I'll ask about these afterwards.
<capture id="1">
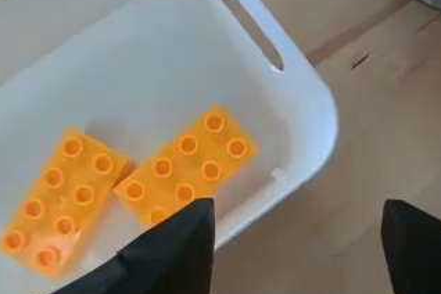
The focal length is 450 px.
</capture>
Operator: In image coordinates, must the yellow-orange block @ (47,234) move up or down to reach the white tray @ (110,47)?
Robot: up
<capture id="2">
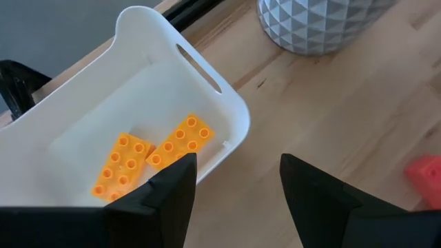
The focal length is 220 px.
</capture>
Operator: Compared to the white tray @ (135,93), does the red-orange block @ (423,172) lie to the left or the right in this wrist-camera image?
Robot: right
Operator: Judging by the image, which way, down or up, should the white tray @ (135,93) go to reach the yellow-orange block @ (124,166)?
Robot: down
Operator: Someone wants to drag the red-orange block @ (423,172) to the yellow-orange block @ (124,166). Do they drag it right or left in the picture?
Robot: left
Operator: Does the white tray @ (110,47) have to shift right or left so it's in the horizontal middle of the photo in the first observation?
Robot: right
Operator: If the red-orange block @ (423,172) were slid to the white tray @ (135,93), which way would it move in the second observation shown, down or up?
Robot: up
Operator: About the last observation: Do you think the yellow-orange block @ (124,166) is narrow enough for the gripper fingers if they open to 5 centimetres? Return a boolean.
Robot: True
